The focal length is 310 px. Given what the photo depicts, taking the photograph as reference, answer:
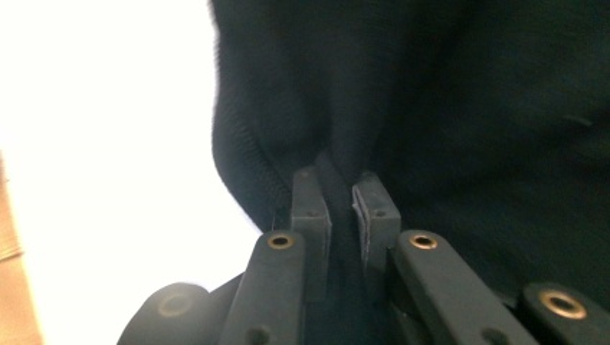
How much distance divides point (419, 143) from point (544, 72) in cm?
5.6

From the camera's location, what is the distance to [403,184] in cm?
14.6

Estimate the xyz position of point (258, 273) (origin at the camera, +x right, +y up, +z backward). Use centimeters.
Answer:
(-0.9, -2.0, -6.2)

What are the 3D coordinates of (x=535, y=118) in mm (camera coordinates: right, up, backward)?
(94, 22, -125)

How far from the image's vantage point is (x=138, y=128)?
17.5cm

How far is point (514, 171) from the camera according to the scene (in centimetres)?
13.3

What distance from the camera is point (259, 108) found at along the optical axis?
0.130 metres

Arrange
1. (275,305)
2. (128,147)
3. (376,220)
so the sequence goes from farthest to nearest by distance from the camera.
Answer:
(128,147), (376,220), (275,305)

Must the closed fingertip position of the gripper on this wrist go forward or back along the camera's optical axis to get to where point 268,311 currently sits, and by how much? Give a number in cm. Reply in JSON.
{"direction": "back", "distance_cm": 6.0}

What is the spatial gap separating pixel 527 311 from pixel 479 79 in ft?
0.371

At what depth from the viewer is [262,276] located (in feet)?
0.199

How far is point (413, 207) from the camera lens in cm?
14.1

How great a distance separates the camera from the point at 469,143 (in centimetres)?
13.6

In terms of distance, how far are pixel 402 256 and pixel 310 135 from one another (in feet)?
0.250

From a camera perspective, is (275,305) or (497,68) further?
(497,68)

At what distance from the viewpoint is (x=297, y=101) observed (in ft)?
0.428

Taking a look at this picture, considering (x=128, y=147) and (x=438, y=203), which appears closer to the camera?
(x=438, y=203)

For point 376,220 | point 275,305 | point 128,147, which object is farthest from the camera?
point 128,147

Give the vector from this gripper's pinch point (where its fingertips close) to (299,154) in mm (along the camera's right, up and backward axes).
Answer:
(-11, 14, -23)

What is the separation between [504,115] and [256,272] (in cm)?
12.7

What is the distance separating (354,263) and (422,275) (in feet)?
0.108

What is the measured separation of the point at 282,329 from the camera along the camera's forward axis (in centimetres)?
4.8

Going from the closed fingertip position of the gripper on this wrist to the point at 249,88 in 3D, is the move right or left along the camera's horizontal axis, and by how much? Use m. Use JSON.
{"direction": "left", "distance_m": 0.031}

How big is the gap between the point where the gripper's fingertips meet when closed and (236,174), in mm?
44

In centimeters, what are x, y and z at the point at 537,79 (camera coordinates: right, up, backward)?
(9.7, 3.8, -12.9)

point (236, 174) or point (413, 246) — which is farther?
point (236, 174)
